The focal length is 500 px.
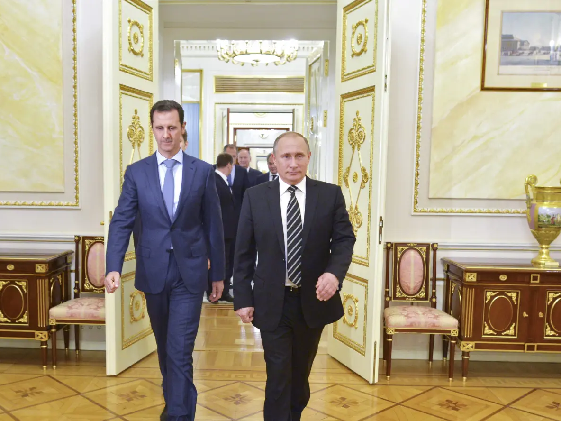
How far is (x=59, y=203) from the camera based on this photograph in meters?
4.32

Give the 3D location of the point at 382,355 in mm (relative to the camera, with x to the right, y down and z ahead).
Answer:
(855, 1214, 4176)

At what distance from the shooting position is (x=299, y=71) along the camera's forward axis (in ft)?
34.6

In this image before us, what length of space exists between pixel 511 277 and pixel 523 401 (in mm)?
865

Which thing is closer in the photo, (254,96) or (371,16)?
(371,16)

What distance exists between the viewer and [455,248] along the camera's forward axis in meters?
4.11

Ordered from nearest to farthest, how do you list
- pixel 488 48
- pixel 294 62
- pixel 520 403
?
1. pixel 520 403
2. pixel 488 48
3. pixel 294 62

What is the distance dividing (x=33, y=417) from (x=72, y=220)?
5.61ft

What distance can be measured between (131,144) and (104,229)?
0.70 metres

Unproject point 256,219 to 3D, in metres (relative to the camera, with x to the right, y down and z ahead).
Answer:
(-0.11, 0.04, 2.35)

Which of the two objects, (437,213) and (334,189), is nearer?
(334,189)

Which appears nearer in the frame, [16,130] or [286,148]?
[286,148]

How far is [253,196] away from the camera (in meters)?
2.38

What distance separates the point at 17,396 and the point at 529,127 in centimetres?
428

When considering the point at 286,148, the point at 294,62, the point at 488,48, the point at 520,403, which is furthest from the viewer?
the point at 294,62

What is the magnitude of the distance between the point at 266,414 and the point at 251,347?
2009 millimetres

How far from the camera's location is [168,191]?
2.66 metres

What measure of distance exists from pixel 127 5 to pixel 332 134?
2682mm

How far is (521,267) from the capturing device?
3.70m

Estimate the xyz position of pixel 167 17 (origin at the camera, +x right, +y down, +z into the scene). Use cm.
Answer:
(-112, -191, 508)

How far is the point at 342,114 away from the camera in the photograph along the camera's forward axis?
4048mm

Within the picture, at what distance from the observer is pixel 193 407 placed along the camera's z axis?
103 inches

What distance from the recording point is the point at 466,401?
334cm
